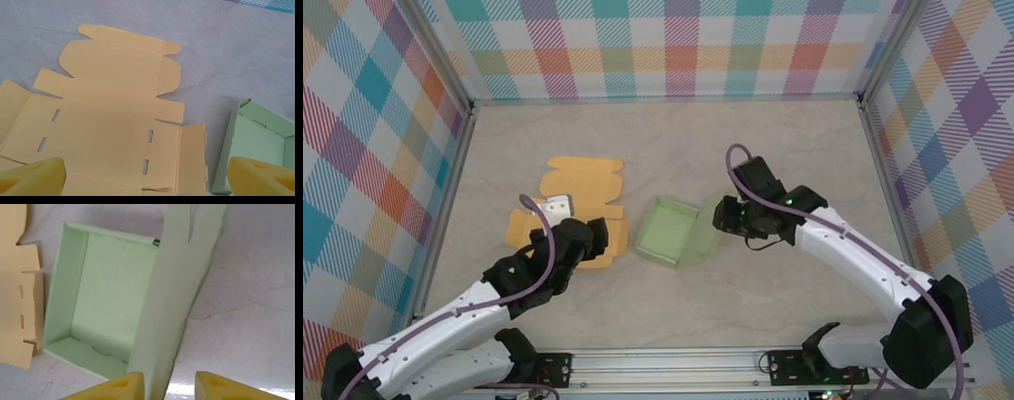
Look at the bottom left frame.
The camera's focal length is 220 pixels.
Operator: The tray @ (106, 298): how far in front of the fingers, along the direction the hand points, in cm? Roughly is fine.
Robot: Approximately 18 cm
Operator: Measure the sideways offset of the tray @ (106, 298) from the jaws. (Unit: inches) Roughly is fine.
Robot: 3 in to the left
